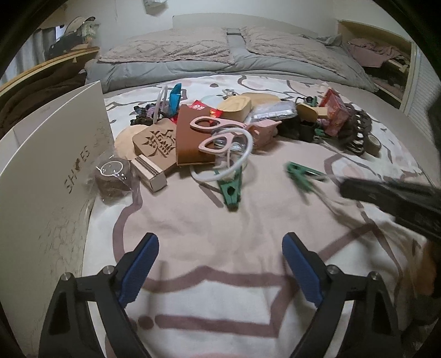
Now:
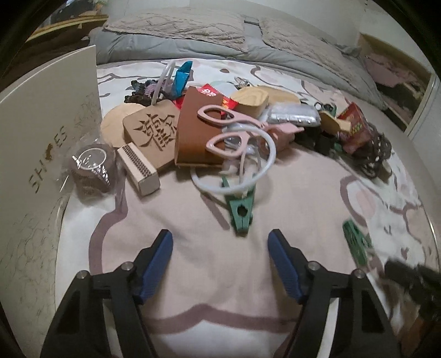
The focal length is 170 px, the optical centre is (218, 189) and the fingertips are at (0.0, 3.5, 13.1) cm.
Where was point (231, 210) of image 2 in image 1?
[222, 192]
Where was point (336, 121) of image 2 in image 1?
[313, 109]
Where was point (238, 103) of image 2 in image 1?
[223, 112]
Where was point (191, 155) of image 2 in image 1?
[188, 156]
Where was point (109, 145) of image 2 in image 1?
[124, 158]
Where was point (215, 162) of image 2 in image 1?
[209, 160]
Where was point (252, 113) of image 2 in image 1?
[236, 117]
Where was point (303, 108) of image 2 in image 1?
[282, 104]
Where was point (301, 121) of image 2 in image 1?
[279, 115]
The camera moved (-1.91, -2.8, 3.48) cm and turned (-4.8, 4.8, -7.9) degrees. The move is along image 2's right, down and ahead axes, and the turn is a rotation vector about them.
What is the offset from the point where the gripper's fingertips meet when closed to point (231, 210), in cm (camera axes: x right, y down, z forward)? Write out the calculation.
Match in image 1: (222, 192)
Lens distortion: small
Without the rotation = (222, 192) rotated by (4.8, -4.8, 7.9) degrees = (208, 177)
Parallax in y = 177 - 210 = -33 px
Pixels from centre = 177 - 189 = -12 px
Depth = (focal length · move down - pixels from centre · move ahead) / parallax = (170 · (-2.8) - (-12) · 3.48) / (-33) = (-476 - (-41.76)) / (-33) = -434.24 / (-33) = 13.2 cm
Right of the camera = (x - centre x) · depth / focal length = (231 - 218) · 13.2 / 170 = 1.0 cm
Down from the camera = (y - centre y) · depth / focal length = (210 - 189) · 13.2 / 170 = 1.6 cm
Offset = (right, down, depth) - fingertips = (1.0, 1.6, 13.2) - (0.0, 3.5, 13.1) = (1.0, -1.9, 0.1) cm
If I closed now, would that point be between the fingertips? maybe
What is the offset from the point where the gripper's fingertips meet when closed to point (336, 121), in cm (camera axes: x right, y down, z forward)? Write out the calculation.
Match in image 1: (313, 109)
Lens distortion: too large to triangulate
Depth ≈ 19.0 cm
Right of the camera ≈ 17.1 cm
Down from the camera ≈ -9.9 cm
Offset = (right, down, depth) - fingertips = (17.1, -9.9, 19.0) - (0.0, 3.5, 13.1) = (17.1, -13.4, 5.9) cm
If I closed now, would that point be between the fingertips? no
